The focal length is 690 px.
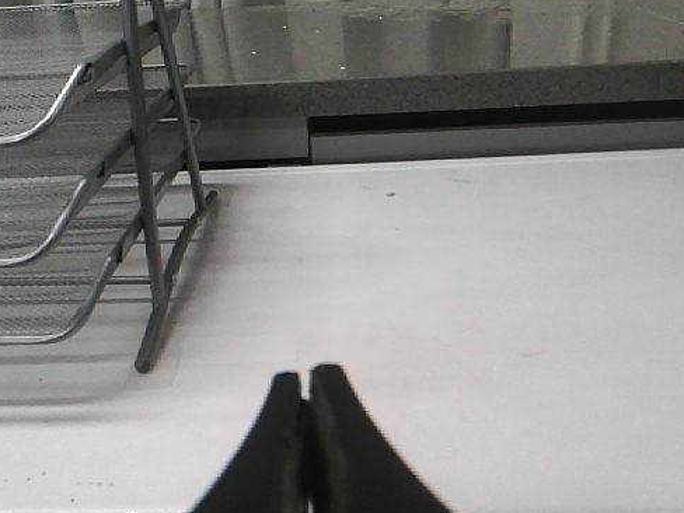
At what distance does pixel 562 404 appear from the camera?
39.8 centimetres

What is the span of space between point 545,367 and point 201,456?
0.209m

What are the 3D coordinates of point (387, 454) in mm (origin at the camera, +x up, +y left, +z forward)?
(-24, -5, 86)

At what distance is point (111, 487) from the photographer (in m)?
0.351

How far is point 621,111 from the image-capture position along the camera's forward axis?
0.726m

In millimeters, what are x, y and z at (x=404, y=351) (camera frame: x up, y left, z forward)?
(-60, -39, 445)

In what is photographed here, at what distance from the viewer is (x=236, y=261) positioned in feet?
1.829

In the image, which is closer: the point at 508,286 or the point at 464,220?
the point at 508,286

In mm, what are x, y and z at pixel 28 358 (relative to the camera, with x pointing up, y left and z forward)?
(-67, 206, 448)

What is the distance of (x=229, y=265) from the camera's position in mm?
551

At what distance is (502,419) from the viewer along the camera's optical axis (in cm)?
38.8

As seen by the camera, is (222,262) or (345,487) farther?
(222,262)

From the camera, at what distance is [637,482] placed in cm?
34.8

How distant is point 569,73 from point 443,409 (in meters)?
0.423

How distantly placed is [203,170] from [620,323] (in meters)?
0.450

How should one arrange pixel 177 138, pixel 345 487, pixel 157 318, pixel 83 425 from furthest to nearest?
pixel 177 138
pixel 157 318
pixel 83 425
pixel 345 487

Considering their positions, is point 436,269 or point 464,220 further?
point 464,220

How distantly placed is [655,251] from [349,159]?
0.313m

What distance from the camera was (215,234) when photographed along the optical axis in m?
0.602

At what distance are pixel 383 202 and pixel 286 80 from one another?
168 mm

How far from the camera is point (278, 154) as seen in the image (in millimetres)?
729

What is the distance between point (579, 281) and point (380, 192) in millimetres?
219

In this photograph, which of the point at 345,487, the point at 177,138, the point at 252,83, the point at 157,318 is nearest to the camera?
the point at 345,487
